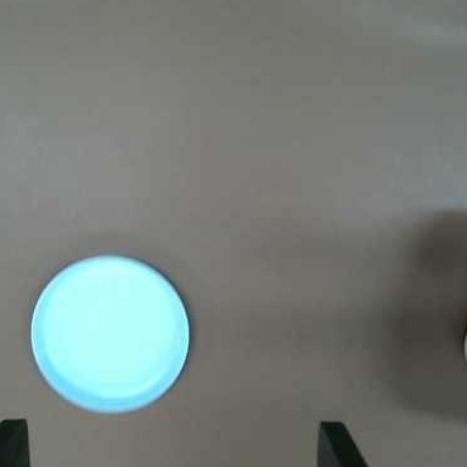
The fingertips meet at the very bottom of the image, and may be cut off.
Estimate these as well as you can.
[request] Please find the distance between the light blue plate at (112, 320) and the gripper's fingertips.
[A] 44.2 centimetres
[B] 91.8 centimetres
[reply] A
